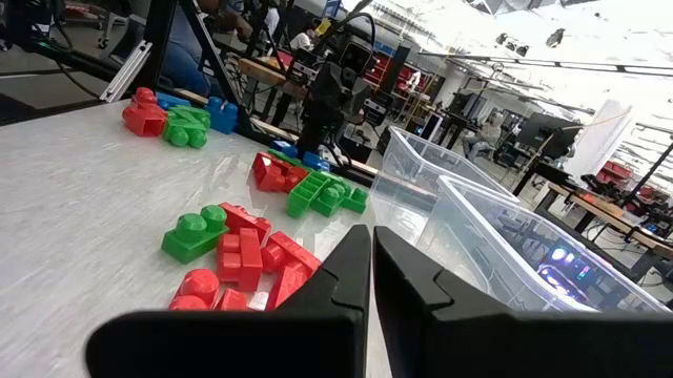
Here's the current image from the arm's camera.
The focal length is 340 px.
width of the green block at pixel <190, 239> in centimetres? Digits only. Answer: 4.4
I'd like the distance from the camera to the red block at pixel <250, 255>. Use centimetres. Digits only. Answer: 32.6
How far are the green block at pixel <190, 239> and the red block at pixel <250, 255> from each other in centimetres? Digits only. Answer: 5.9
